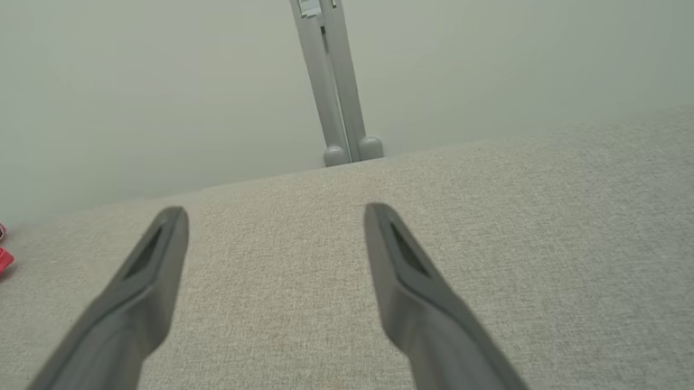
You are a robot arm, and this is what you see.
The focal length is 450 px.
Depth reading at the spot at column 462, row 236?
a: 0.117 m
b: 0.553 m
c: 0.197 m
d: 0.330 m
d: 0.330 m
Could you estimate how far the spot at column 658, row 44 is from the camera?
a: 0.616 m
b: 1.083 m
a: 0.616 m
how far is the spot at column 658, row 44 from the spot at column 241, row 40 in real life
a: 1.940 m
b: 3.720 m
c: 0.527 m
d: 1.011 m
c: 0.527 m
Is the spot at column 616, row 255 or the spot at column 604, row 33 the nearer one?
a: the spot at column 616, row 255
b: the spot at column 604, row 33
a: the spot at column 616, row 255
